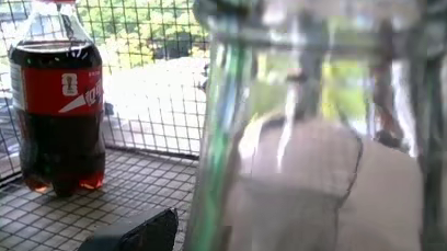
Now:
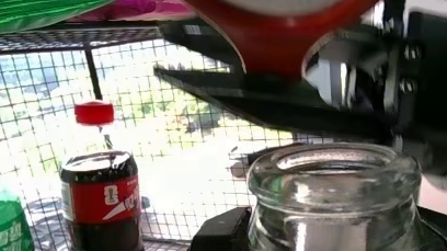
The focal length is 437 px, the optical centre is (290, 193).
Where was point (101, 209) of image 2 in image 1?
[57, 100]
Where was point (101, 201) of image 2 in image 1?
[58, 90]
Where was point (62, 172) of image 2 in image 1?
[13, 53]
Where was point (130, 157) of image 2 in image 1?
[93, 46]
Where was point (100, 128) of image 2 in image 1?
[58, 6]
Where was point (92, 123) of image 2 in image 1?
out of view
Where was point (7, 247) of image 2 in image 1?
out of view
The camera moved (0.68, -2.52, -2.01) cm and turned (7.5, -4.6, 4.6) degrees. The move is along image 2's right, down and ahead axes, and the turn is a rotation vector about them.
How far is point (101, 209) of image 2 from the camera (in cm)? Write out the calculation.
Match in image 1: (57, 100)
Lens distortion: small
With the camera's turn undone = (57, 100) rotated by (-7.5, 4.6, -4.6) degrees = (100, 177)
Disparity in y = 177 - 209 = -32 px
Pixels from centre = 177 - 193 = -16 px
Depth = (focal length · move down - pixels from centre · move ahead) / disparity = (437 · (-2.52) - (-16) · (-2.01)) / (-32) = (-1101.24 - 32.16) / (-32) = -1133.4 / (-32) = 35.4 cm
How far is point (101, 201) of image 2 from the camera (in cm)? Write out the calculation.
Match in image 1: (58, 90)
Lens distortion: small
With the camera's turn undone = (58, 90) rotated by (-7.5, 4.6, -4.6) degrees = (100, 168)
Disparity in y = 168 - 201 = -33 px
Pixels from centre = 168 - 193 = -25 px
Depth = (focal length · move down - pixels from centre · move ahead) / disparity = (437 · (-2.52) - (-25) · (-2.01)) / (-33) = (-1101.24 - 50.25) / (-33) = -1151.49 / (-33) = 34.9 cm
